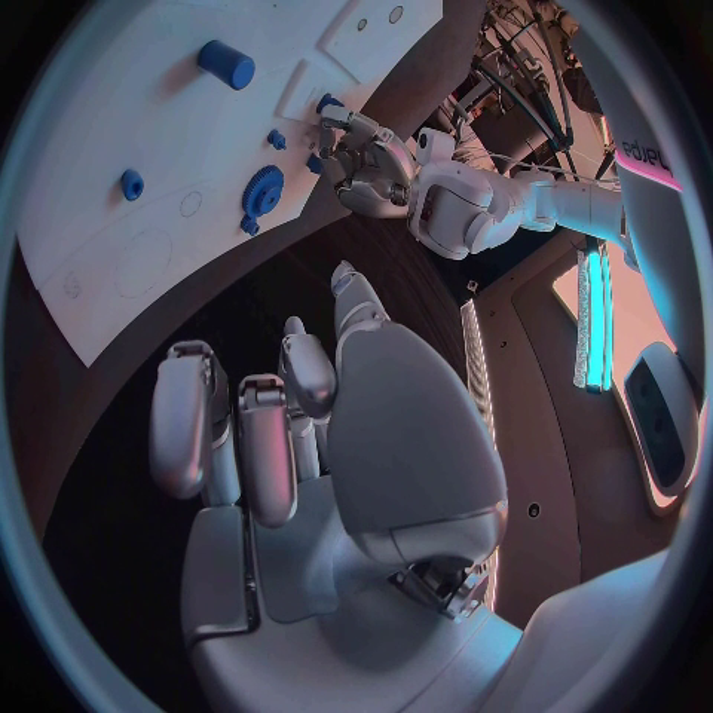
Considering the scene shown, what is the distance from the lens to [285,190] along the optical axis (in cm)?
26.3

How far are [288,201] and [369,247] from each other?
1271 mm

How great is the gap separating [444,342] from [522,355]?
0.795 m

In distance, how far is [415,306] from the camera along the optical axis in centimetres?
165.7

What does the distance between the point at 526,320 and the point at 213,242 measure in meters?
2.515

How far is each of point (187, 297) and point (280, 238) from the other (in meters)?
0.226

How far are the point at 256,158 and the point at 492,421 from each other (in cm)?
192.2

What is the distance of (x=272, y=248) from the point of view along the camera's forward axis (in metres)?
0.399

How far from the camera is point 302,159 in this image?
23.1 cm

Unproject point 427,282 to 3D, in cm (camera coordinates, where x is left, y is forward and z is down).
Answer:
(-87.1, 212.4, -66.8)

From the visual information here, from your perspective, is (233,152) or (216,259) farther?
(216,259)

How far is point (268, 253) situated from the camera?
396 millimetres

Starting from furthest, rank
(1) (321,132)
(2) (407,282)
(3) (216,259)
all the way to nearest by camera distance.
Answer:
(2) (407,282) → (3) (216,259) → (1) (321,132)

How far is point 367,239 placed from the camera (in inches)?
58.22

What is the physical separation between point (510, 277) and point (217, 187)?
127.62 inches

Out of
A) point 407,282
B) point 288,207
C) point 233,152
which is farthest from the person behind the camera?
point 407,282

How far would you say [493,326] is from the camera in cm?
201.4

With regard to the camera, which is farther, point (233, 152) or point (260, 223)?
point (260, 223)

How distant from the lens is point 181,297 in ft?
0.729

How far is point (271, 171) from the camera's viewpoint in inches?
7.34

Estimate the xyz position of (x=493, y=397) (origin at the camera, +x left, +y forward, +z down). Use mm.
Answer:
(-1309, 1540, 301)

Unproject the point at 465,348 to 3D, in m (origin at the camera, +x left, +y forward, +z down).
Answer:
(-1.413, 2.221, -0.078)

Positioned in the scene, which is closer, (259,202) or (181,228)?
(181,228)
